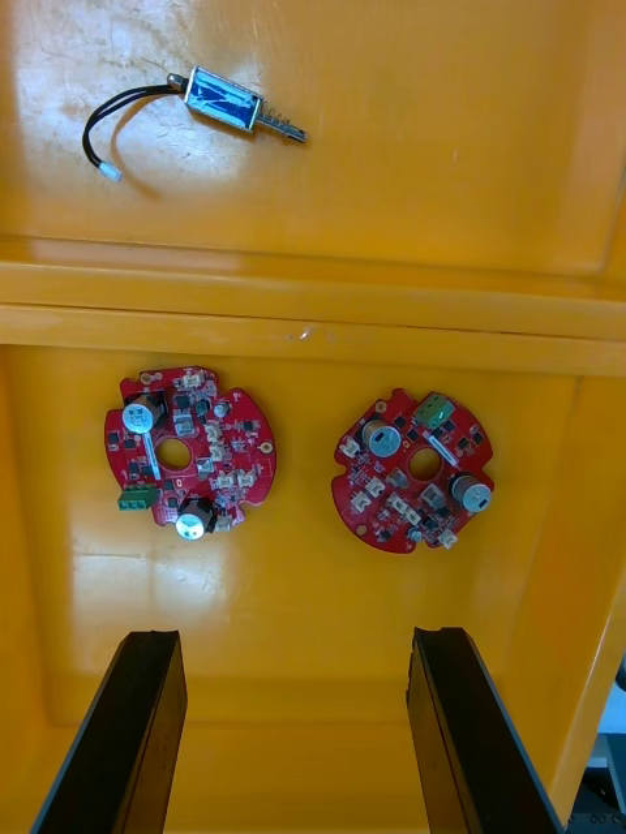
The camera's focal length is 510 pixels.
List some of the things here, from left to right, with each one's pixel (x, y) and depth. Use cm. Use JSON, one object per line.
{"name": "small metal solenoid", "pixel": [206, 93], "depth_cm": 21.0}
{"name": "red circuit board", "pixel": [230, 442], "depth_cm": 26.1}
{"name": "red circuit board", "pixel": [377, 499], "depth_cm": 27.6}

